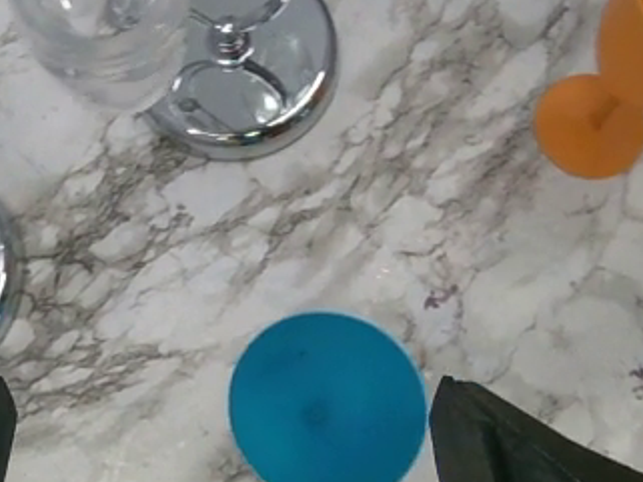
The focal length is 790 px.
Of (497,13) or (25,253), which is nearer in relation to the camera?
(25,253)

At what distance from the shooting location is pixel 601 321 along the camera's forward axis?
0.513 meters

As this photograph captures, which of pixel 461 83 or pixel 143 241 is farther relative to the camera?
pixel 461 83

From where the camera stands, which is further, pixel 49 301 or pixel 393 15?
pixel 393 15

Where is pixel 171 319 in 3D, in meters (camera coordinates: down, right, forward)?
(0.050, -0.097, 0.498)

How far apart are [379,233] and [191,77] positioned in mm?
162

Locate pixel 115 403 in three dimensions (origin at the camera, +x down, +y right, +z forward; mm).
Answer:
(103, -130, 482)

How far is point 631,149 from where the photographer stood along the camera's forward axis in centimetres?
54.2

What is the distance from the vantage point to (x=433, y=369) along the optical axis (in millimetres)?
499

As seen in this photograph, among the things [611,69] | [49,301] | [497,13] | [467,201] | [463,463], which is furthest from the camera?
[497,13]

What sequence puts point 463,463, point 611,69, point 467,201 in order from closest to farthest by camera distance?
point 463,463 < point 611,69 < point 467,201

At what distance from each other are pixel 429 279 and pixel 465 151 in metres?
0.092

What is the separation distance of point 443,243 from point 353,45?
0.499 feet

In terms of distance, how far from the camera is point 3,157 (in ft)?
1.711

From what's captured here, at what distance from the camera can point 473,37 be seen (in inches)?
22.12

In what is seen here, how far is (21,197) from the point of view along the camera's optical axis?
515 mm

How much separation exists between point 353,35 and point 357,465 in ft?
1.034

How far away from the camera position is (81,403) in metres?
0.481

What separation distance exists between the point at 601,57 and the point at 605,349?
0.183m

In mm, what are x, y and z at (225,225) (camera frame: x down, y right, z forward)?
(-10, -64, 517)

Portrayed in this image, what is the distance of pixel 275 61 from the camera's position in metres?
0.531

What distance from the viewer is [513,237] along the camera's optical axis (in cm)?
52.5

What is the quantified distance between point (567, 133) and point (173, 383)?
0.307 meters
